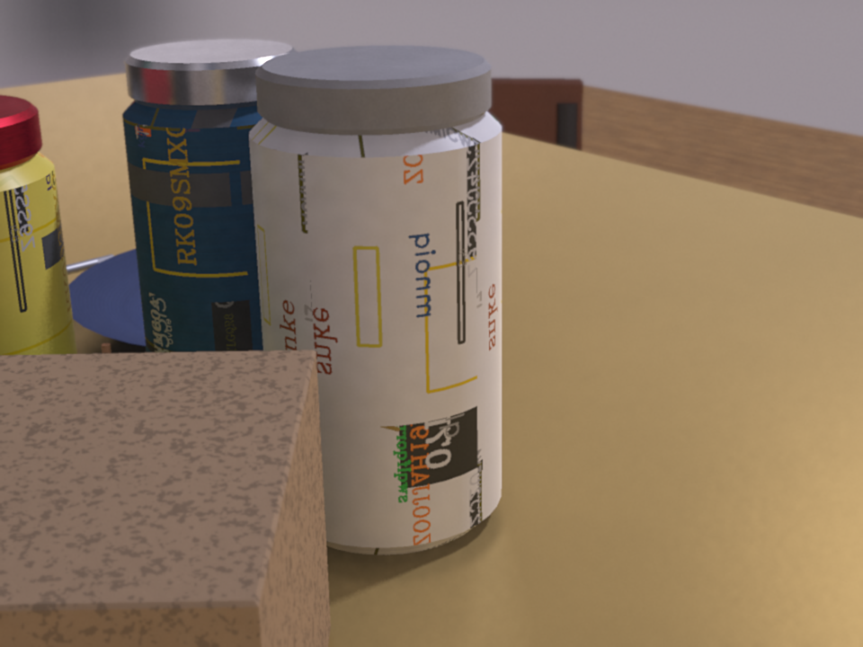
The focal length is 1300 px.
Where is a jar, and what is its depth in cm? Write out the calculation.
Position in the image: (387, 279)
Opposite edges: (375, 45), (375, 553)
Size in pixels = 553 - 45 = 508 px
Real size ≈ 15.6 cm
Depth = focal length * real size / size in pixels = 1300 * 15.6 / 508 = 39.9 cm
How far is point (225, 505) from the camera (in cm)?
25.5
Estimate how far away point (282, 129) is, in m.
0.365
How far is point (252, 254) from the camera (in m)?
0.432
